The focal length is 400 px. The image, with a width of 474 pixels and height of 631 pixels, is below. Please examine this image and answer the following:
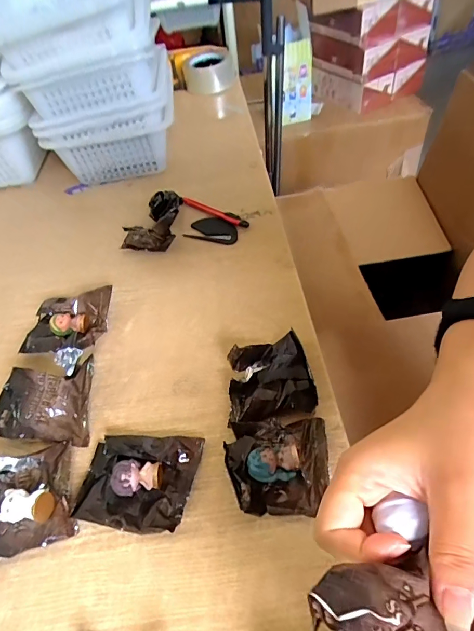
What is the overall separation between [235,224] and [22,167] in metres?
0.367

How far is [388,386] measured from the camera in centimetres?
47.0

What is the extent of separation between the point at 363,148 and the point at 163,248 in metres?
0.933

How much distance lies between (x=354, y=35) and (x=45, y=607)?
1.368 meters

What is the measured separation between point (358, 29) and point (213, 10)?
1.955ft

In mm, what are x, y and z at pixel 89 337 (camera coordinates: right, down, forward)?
(-153, 23, 415)

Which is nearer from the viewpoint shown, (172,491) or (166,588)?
(166,588)

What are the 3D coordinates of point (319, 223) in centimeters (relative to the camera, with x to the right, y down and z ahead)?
(17.3, -19.3, 83.3)

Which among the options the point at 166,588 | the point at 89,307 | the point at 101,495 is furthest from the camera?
the point at 89,307

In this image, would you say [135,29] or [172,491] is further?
[135,29]

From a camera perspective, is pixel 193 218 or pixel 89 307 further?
pixel 193 218

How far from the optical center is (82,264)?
20.52 inches

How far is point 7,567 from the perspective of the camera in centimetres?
29.9

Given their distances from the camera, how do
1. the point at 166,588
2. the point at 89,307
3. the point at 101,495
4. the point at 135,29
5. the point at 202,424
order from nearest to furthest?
the point at 166,588
the point at 101,495
the point at 202,424
the point at 89,307
the point at 135,29

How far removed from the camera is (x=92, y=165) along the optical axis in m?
0.611

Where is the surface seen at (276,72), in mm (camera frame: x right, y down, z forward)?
(88, -540, 885)

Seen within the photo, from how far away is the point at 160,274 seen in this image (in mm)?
498

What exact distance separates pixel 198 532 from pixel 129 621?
70mm

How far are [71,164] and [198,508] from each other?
0.529 m

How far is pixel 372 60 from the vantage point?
1063 millimetres

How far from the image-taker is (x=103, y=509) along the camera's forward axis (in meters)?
0.313

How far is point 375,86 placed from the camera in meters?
1.144

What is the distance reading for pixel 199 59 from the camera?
2.880 ft
